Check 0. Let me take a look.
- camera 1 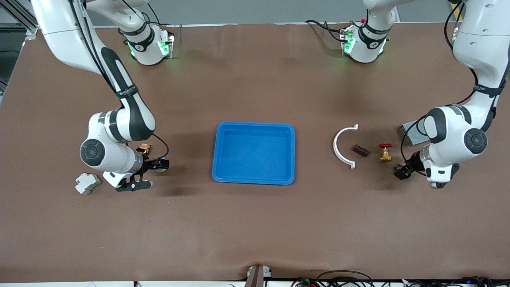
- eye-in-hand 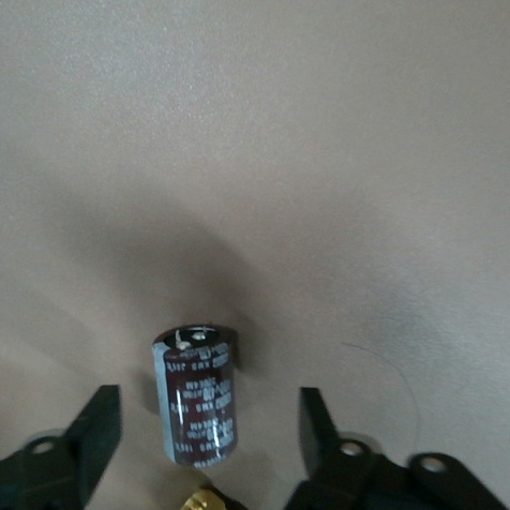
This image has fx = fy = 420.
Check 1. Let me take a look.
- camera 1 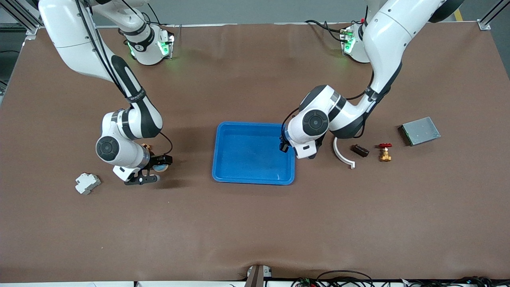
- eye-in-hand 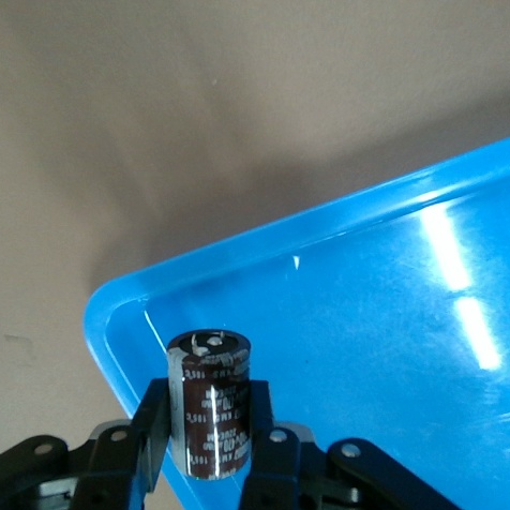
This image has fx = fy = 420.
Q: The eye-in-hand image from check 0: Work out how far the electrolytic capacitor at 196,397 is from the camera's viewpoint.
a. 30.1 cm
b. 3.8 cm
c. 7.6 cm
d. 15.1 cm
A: d.
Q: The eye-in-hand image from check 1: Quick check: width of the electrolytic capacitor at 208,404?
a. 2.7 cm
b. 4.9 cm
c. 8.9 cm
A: a.
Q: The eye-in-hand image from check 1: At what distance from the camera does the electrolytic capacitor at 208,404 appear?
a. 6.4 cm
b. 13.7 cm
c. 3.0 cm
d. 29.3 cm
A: b.
